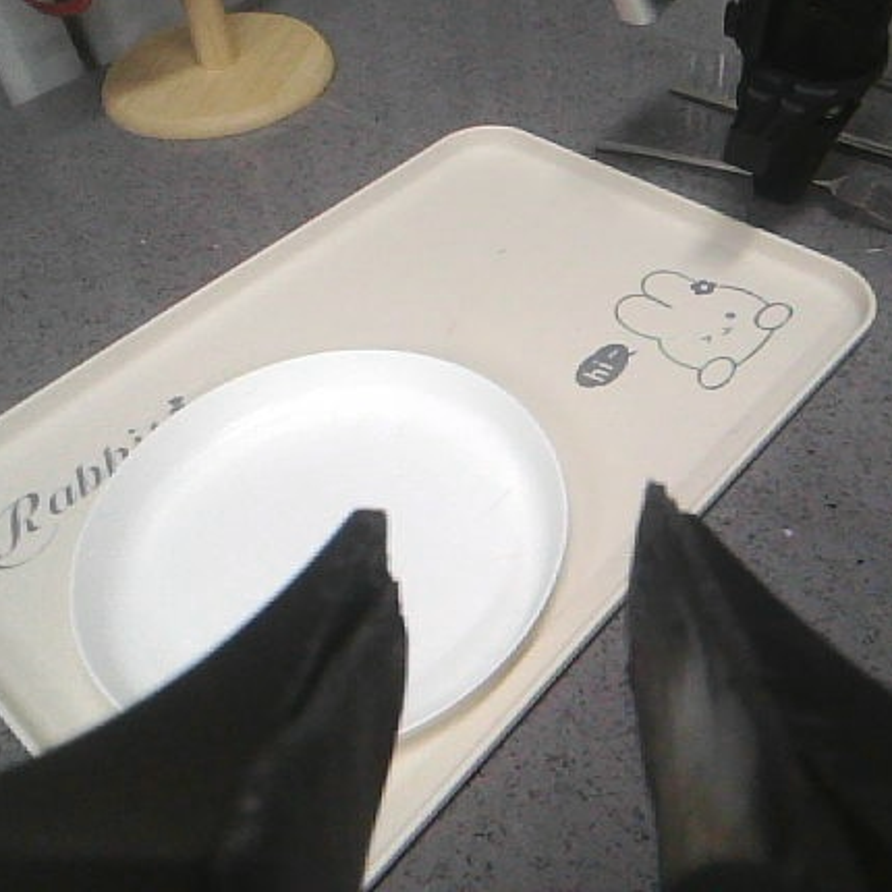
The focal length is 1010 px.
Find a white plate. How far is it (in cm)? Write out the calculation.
Position in the image: (225, 503)
Endpoints: (89, 514), (560, 555)
Size in the image = sqrt((560 - 89)^2 + (555 - 514)^2) = 473 px
Physical size ≈ 18.0 cm
Distance from the camera = focal length * physical size / size in the image = 1010 * 18.0 / 473 = 38.4 cm
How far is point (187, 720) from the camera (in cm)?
7.3
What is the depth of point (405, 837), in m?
0.309
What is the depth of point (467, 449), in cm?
41.9
